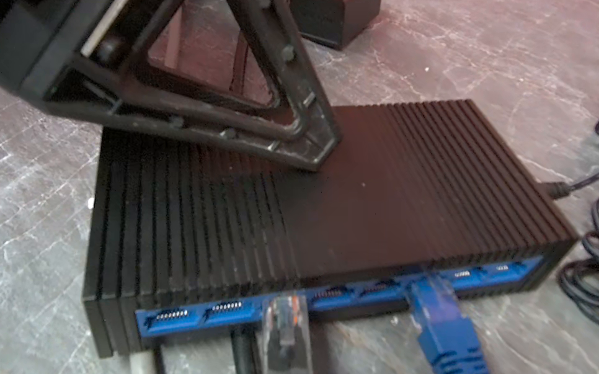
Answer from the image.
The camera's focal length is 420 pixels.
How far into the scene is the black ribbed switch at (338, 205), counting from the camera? 0.125m.
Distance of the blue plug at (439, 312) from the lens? 0.116m.
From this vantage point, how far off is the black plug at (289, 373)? 0.096m.
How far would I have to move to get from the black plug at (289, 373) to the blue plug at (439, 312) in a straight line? 0.045m.
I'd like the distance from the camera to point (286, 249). 0.112m.
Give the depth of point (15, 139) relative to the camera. 0.164m.
